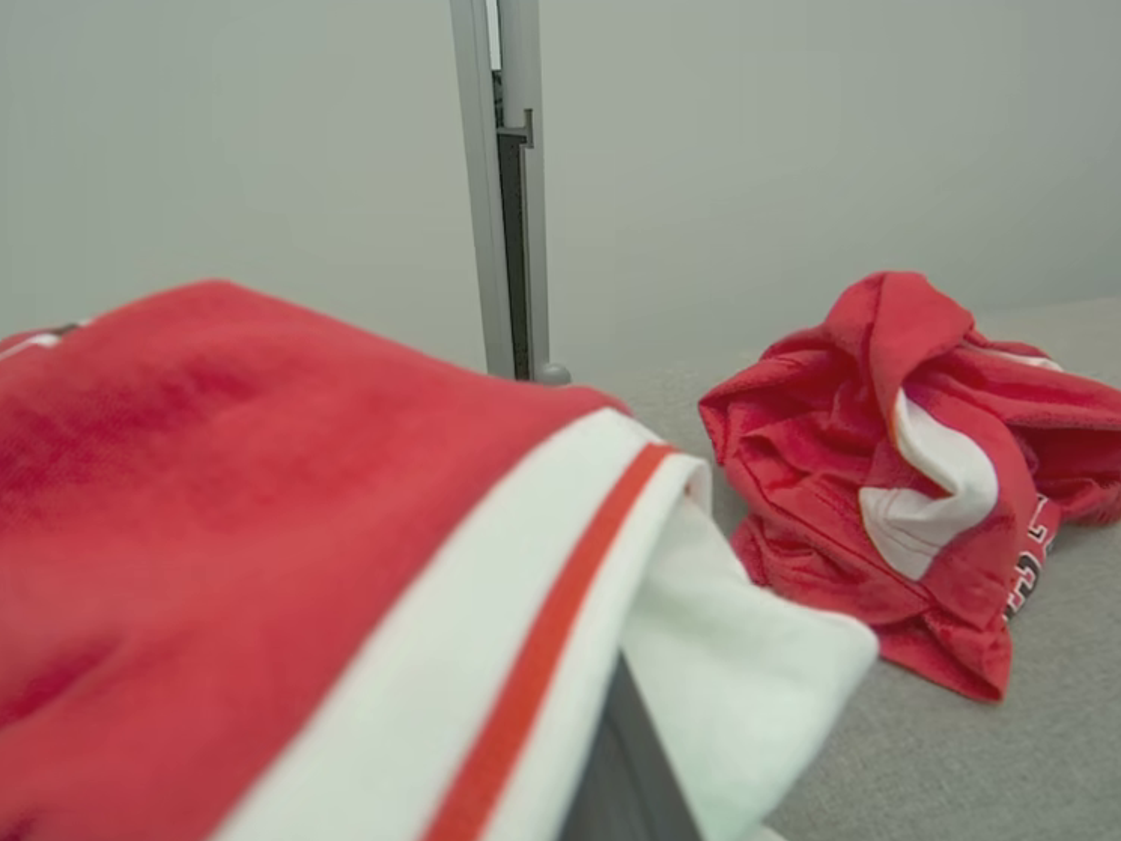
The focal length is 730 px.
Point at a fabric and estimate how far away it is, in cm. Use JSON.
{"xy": [917, 444], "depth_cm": 25.6}
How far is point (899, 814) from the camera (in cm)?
23.1
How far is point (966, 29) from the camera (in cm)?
72.1
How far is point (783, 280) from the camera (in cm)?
83.7
